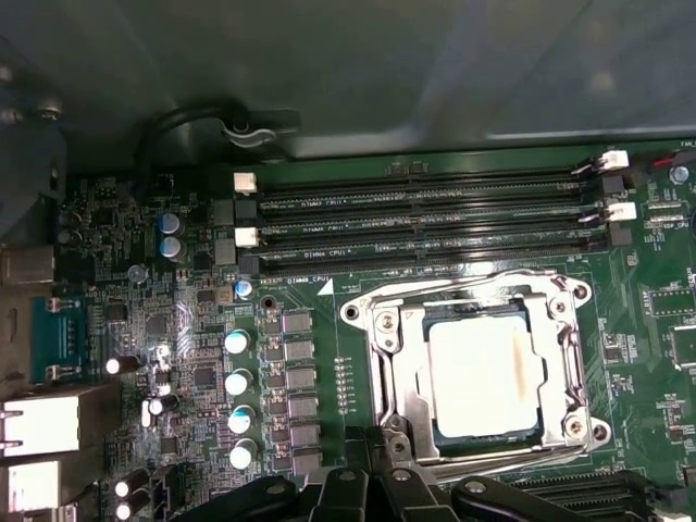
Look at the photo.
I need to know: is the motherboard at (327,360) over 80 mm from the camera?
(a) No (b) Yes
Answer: b
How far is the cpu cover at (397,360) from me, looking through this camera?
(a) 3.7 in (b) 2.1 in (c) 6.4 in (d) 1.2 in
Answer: c
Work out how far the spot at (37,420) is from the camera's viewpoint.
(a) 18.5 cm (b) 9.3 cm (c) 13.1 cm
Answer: c
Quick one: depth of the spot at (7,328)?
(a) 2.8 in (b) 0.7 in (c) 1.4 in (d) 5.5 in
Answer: d
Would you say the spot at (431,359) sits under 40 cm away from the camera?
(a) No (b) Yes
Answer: b
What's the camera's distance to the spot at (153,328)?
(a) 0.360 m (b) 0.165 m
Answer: b
